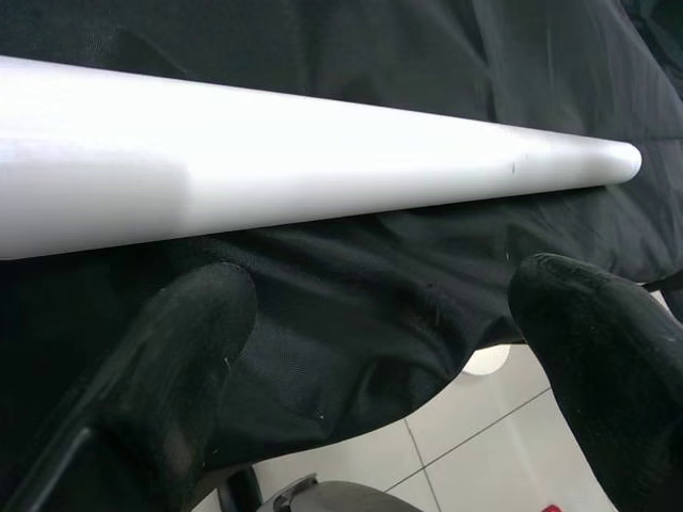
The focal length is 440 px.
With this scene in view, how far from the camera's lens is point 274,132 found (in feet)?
0.338

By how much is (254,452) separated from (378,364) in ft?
0.139

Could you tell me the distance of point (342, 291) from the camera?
0.130 meters

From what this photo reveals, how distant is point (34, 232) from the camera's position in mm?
80

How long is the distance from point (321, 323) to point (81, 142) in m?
0.073

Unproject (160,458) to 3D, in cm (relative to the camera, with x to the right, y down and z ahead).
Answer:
(-2.6, 2.9, 6.1)

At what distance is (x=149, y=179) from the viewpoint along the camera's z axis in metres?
0.088

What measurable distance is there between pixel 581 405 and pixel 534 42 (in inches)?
8.20

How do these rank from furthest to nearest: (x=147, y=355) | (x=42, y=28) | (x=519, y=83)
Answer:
(x=519, y=83) > (x=42, y=28) > (x=147, y=355)

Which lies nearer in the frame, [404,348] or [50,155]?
[50,155]

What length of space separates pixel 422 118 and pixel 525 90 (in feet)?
0.335

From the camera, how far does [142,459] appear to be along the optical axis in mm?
59

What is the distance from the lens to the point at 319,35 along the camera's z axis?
13.8 centimetres

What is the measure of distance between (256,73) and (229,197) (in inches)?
1.81

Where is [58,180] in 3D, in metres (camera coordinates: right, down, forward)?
(-0.052, -0.013, 0.079)

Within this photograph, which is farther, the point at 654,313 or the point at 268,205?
the point at 268,205

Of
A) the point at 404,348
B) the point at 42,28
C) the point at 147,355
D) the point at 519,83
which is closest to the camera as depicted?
the point at 147,355

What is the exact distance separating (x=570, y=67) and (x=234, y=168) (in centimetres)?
21.9

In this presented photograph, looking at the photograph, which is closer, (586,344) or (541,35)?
(586,344)

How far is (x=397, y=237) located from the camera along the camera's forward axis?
0.143 meters

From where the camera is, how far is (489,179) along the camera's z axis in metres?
0.151

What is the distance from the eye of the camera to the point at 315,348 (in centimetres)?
12.1

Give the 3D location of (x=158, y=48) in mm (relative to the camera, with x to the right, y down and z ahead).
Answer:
(-47, -51, 108)
